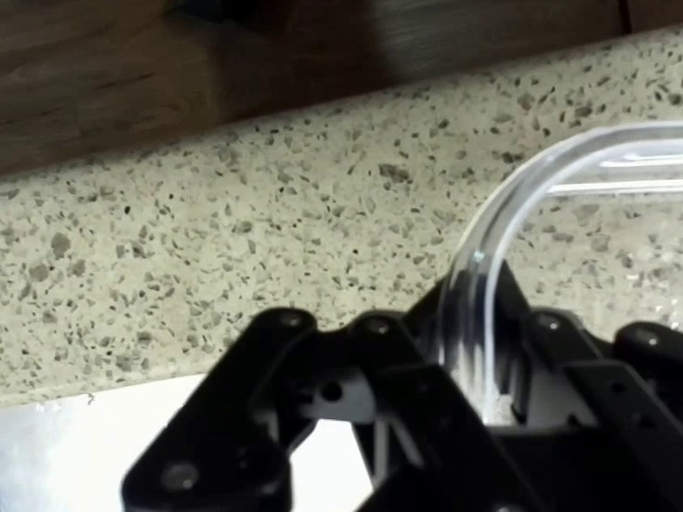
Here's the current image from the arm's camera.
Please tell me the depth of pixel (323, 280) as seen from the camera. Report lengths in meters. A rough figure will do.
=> 0.22 m.
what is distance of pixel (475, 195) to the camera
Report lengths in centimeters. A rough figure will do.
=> 21 cm.
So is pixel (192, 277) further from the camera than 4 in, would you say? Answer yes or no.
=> Yes.
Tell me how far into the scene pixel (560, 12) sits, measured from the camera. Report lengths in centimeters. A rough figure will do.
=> 98 cm.
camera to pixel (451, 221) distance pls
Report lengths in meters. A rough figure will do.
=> 0.21 m.
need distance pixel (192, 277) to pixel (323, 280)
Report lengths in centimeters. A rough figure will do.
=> 5 cm.
